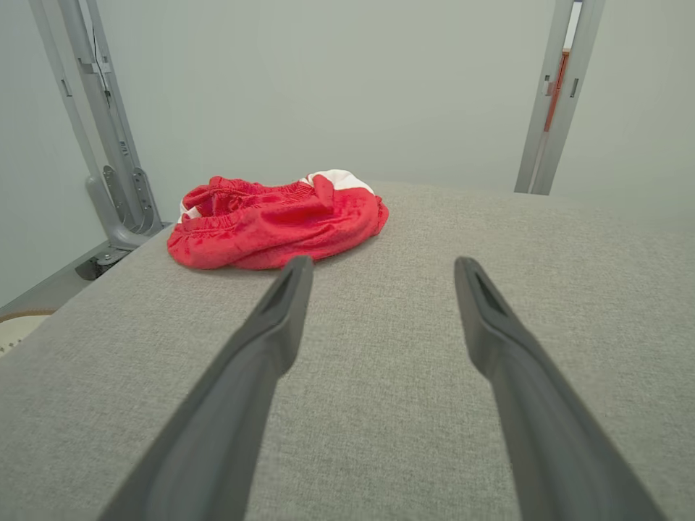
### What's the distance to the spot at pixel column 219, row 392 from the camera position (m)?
Roughly 0.067 m.

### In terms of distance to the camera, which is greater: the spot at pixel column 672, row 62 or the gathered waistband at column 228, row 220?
The spot at pixel column 672, row 62 is deeper.

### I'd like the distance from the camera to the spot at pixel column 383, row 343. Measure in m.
Roughly 0.257 m from the viewpoint.

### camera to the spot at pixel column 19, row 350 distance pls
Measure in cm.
It's roughly 28.6 cm from the lens.

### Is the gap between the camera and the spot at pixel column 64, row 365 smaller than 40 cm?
yes

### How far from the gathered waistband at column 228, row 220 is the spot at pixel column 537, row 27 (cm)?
Estimated: 67.3 cm.

